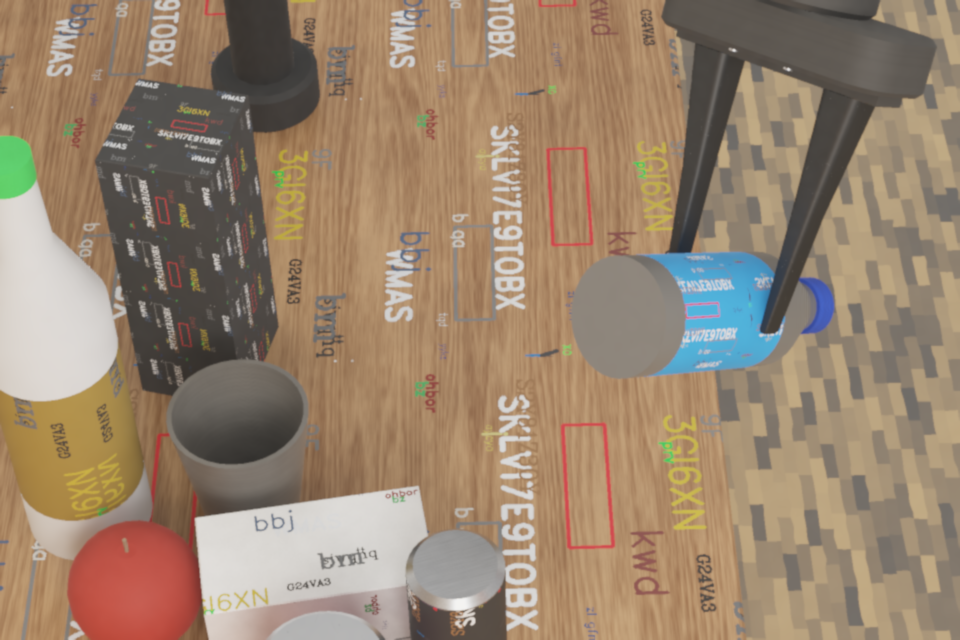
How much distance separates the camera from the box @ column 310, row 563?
4.0 feet
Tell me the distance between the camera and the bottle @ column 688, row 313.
3.3 feet
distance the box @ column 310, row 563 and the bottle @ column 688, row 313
1.0 feet
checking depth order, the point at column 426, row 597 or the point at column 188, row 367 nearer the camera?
the point at column 426, row 597
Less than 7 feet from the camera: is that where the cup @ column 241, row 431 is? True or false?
true
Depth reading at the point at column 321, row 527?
4.0 feet
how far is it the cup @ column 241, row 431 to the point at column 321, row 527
0.4 feet
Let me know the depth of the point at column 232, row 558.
4.0 feet
